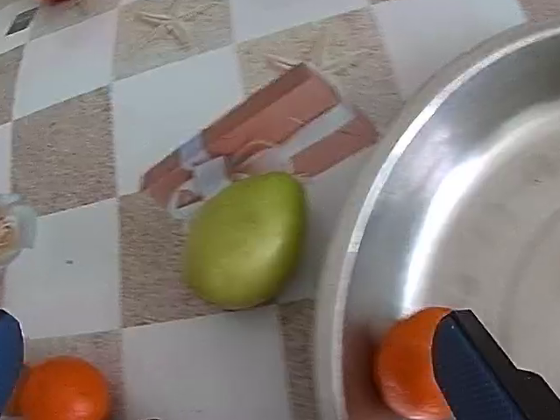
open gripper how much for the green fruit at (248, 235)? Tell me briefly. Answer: That'd be about 3.9 cm.
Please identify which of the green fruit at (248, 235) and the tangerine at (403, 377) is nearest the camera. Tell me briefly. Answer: The closer one is the tangerine.
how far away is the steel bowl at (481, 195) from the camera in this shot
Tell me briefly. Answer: That's 18.3 cm.
